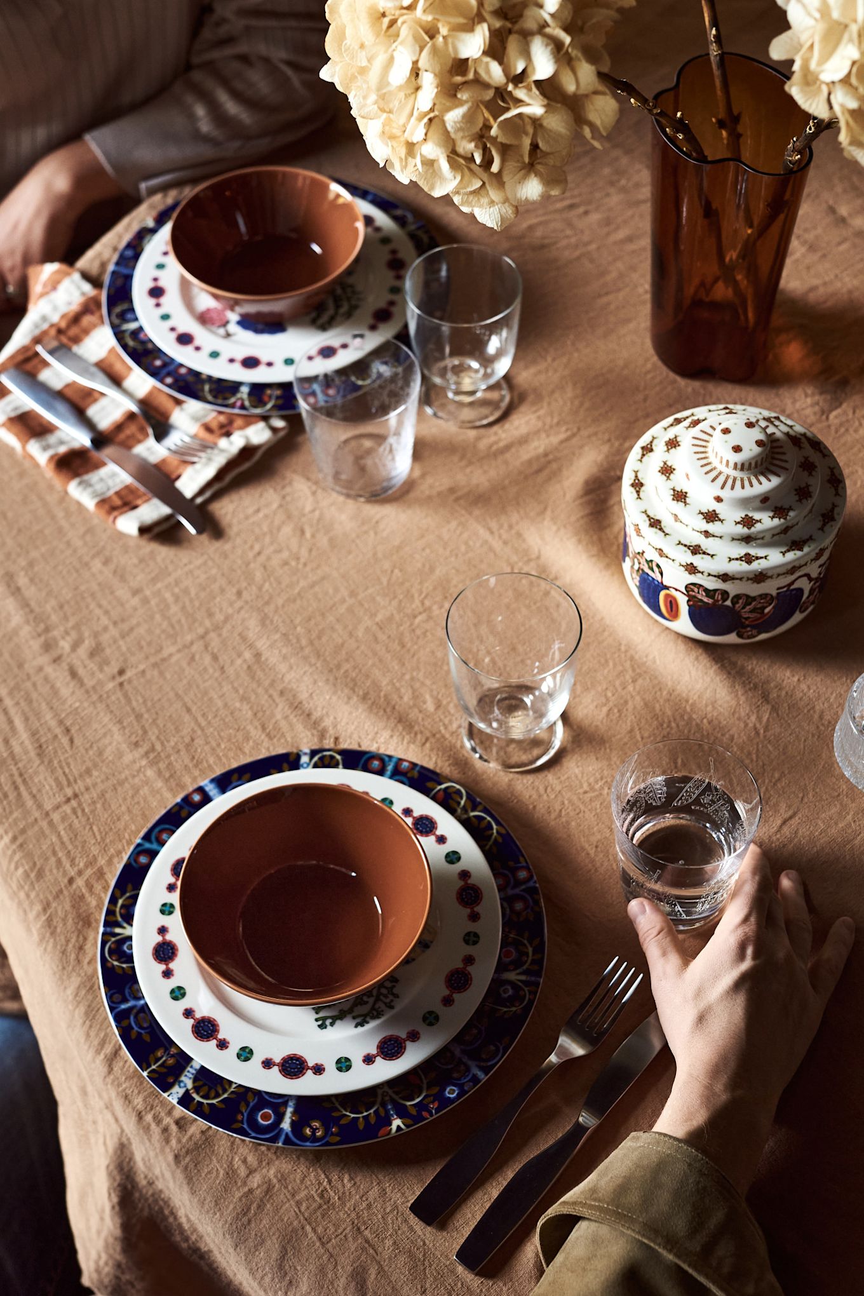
> How far does the white salad plate at (x=337, y=1026) lie from the point of view of this shot? Reply in plain English.
About 1.01m.
> Checking: how far is the blue patterned dinner plate at (x=375, y=1098) from my camera right now? Reply in plain English.
Its depth is about 0.99m.
> Between the amber glass vase at (x=722, y=220) and the silver knife at (x=562, y=1147), which is nearer the lens? Reply in plain English.
Looks like the silver knife.
> Compare the spot at (x=681, y=259) with the silver fork at (x=496, y=1129): which one is closer to the camera? Reply in plain English.
The silver fork at (x=496, y=1129) is closer.
> i need the depth for the spot at (x=236, y=553)
Reply in plain English.
Its depth is about 1.29m.
> Could you estimate how far the spot at (x=375, y=297) is from the camera? Reply in plain English.
Its depth is about 1.42m.
> Give me the range from the camera to the spot at (x=781, y=359). Reply in plain English.
1.37m or so.
